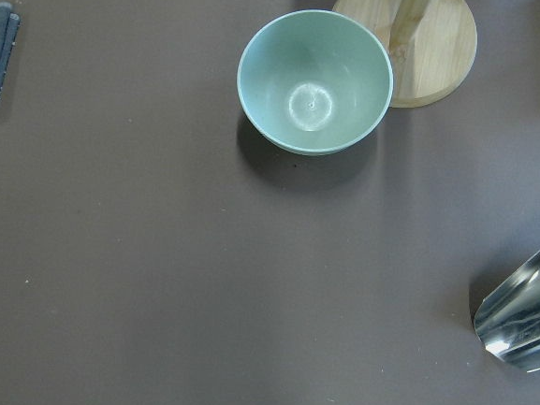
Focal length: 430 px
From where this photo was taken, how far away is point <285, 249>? Close to 15.7 inches.
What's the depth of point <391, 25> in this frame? Point <391, 25> sits about 17.0 inches away.
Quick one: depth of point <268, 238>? 15.8 inches or so.
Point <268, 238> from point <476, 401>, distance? My estimate is 9.0 inches.
